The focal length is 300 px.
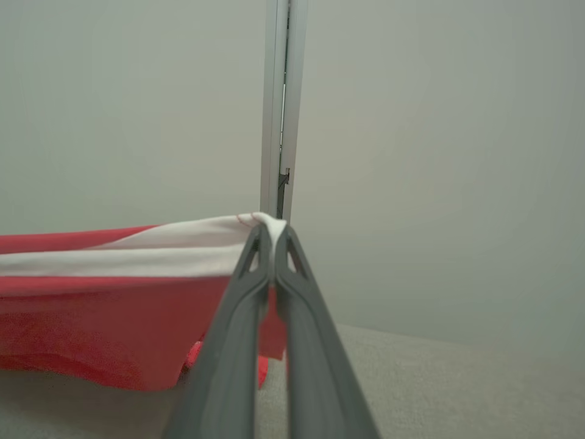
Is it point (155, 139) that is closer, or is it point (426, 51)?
point (426, 51)

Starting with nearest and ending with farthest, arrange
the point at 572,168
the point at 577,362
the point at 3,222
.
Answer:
the point at 572,168 → the point at 577,362 → the point at 3,222

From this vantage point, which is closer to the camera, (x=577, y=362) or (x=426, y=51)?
(x=426, y=51)

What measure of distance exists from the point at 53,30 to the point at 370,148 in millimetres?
698

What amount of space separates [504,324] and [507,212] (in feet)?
0.779

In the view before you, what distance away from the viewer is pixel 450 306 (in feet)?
2.056

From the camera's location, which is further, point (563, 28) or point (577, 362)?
point (577, 362)

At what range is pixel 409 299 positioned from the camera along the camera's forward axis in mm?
637

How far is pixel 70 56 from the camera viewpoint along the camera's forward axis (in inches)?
22.88

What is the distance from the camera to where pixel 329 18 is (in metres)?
0.505

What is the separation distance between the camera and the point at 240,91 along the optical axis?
557 millimetres

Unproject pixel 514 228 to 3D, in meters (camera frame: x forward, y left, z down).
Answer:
(0.560, -0.408, 0.016)

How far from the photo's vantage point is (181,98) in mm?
575

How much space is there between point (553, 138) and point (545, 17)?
0.189m

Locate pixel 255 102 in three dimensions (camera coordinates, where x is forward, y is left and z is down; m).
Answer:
(0.559, 0.073, -0.224)

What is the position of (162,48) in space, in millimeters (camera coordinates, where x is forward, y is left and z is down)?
(552, 253, -333)

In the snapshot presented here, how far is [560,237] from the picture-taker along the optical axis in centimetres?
55.1

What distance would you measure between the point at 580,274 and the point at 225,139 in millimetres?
725

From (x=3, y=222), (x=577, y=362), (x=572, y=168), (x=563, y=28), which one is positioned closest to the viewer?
(x=563, y=28)

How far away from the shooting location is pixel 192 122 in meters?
0.587

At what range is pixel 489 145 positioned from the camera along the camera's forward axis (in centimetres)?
52.7

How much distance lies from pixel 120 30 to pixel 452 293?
2.784 ft

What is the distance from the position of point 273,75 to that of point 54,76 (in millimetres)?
490
